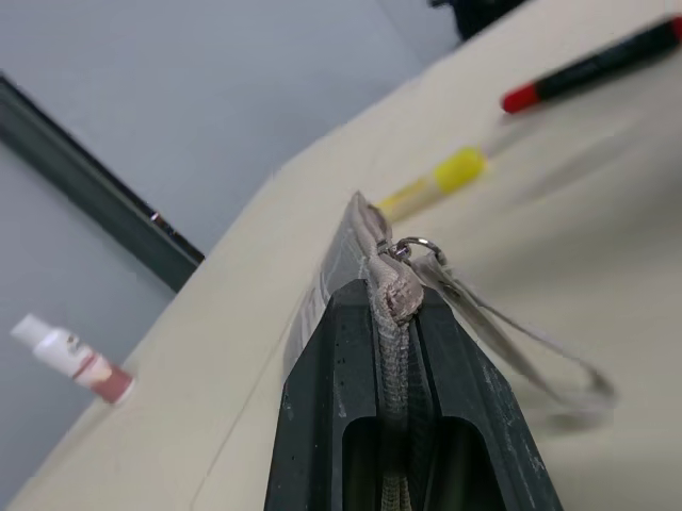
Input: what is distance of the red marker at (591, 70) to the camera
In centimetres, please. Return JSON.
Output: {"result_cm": 29.2}
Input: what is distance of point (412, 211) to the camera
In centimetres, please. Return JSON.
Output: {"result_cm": 33.8}
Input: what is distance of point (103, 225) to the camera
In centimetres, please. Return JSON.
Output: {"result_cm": 86.3}
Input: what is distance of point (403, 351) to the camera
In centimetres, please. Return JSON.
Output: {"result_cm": 7.0}
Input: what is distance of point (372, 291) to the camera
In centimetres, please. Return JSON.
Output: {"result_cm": 8.0}
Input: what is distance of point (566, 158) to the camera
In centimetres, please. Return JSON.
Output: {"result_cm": 25.4}
